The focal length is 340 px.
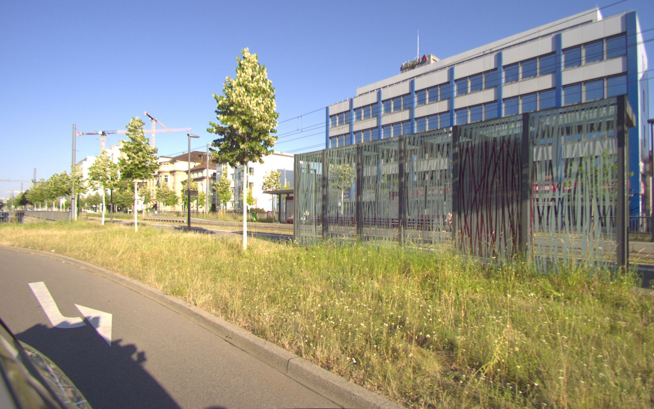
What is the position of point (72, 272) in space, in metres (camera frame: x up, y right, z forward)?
(-1.59, -5.88, 8.01)

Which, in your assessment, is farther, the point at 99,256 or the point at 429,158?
the point at 99,256

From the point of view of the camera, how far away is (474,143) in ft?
20.8

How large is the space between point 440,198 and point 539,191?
1664 mm

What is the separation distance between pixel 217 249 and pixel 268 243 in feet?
5.08

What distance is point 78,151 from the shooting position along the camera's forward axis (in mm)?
34271

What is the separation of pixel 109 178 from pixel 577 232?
2699 centimetres

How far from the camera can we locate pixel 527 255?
18.2 feet

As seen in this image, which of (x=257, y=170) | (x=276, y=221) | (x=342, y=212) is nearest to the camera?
(x=342, y=212)

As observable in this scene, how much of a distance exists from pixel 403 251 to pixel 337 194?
9.80 feet

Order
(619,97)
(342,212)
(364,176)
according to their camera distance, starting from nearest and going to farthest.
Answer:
1. (619,97)
2. (364,176)
3. (342,212)

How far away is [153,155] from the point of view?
16990 millimetres

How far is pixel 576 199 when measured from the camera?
16.5ft

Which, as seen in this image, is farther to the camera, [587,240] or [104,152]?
[104,152]

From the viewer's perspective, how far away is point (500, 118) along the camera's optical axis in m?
5.93

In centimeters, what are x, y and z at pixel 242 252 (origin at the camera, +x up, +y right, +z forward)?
(-123, -206, 880)

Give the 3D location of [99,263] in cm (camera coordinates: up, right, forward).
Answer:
(-147, -561, 857)

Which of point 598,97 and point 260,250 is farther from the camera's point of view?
point 260,250

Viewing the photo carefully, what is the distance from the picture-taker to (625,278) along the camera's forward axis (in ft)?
14.8

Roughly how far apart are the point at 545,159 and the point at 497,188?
2.97 feet

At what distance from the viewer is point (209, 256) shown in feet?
30.4

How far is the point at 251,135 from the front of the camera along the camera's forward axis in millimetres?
9616

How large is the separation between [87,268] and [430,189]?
8.23 meters
